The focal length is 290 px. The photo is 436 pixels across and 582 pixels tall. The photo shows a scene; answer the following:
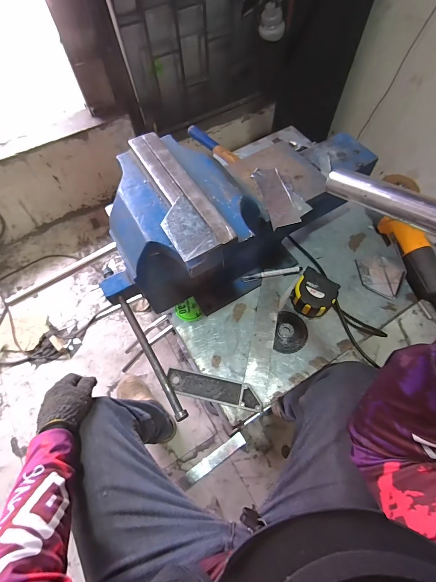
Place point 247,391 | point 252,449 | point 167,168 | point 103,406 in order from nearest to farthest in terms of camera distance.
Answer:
point 167,168 < point 247,391 < point 103,406 < point 252,449

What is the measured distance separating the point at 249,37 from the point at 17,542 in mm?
1780

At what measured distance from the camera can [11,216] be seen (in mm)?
1273

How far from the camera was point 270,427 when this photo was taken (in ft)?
3.217

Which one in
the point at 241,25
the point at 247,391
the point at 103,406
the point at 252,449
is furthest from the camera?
the point at 241,25

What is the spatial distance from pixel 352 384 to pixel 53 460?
17.84 inches

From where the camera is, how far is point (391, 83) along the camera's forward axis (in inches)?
41.98

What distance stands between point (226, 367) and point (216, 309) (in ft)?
0.401

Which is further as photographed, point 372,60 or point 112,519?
point 372,60

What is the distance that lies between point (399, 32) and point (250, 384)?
4.220 feet

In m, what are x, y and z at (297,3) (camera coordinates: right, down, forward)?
(0.305, -1.107, 1.118)

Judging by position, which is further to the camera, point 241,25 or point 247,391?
point 241,25

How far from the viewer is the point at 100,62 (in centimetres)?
108.6

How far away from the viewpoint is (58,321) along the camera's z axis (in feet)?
3.876

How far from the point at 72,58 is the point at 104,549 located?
1.404m

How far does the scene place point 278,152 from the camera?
55.6cm

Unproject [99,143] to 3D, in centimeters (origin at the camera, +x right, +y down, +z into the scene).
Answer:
(-50.1, -62.6, 123.0)

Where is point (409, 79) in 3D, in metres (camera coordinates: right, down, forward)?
(0.698, -0.769, 1.056)

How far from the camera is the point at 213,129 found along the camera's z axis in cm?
147.2

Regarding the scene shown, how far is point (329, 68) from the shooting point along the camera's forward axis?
1.164 meters

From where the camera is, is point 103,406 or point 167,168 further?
point 103,406

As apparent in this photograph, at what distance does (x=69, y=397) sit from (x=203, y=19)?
4.721ft

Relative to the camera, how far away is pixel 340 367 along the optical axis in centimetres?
49.0
